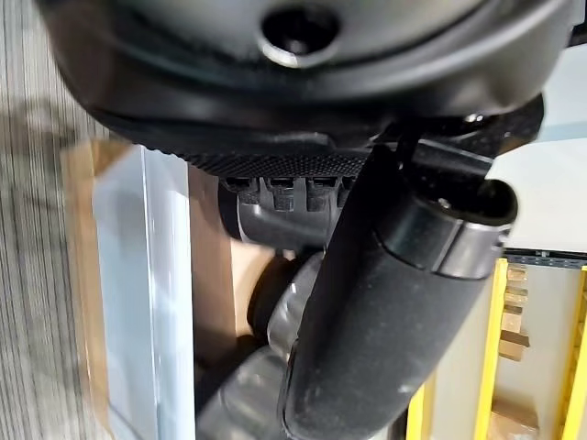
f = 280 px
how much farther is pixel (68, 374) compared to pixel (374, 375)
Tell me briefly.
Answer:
Roughly 48.4 cm farther from the camera.
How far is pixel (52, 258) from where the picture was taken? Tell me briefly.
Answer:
Roughly 54.4 cm.
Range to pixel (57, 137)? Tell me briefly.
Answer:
About 54.2 cm.
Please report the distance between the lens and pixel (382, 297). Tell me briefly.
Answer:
I'd say 7.4 cm.
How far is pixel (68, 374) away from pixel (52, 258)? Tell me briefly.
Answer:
The distance is about 24.4 cm.
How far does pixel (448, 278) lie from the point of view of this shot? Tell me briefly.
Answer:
Depth: 6.8 cm.
